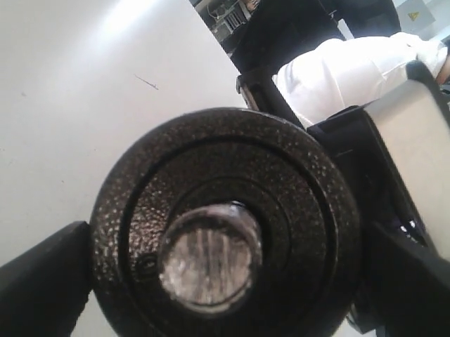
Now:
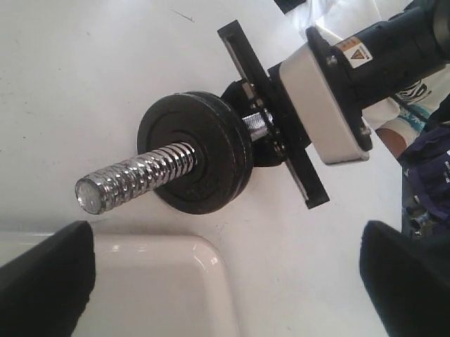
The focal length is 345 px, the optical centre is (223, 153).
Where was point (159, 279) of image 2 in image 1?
out of view
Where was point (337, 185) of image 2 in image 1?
hidden
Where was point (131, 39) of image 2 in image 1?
[74, 104]
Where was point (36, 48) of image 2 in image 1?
out of view
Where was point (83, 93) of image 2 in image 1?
out of view
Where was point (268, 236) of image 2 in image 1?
out of view
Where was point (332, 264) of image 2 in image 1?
out of view
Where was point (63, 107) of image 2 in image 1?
out of view
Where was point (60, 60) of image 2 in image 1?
out of view
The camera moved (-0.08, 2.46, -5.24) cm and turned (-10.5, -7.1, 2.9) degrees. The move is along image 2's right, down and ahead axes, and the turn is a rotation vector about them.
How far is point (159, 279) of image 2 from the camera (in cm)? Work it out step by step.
Match in image 1: out of view, so can't triangulate
Estimated depth ≈ 24.8 cm
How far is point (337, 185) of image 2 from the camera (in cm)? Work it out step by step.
Match in image 1: hidden, so can't triangulate
Estimated depth ≈ 50.0 cm
